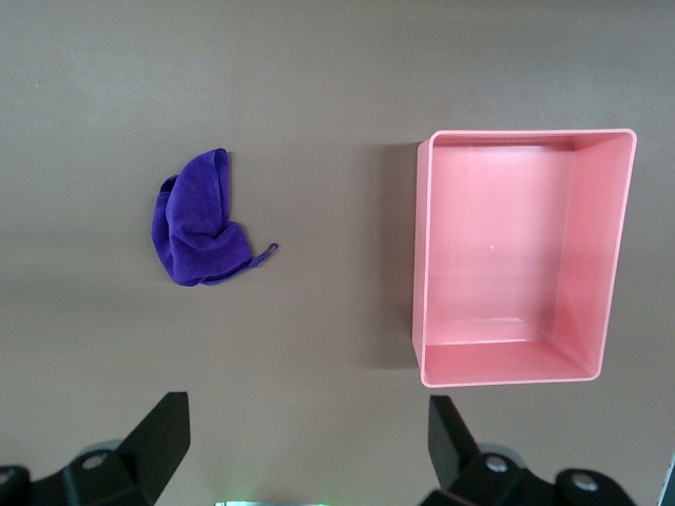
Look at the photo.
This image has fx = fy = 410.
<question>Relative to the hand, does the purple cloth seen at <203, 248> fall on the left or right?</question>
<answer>left</answer>
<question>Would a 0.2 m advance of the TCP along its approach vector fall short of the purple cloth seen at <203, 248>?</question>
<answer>yes</answer>
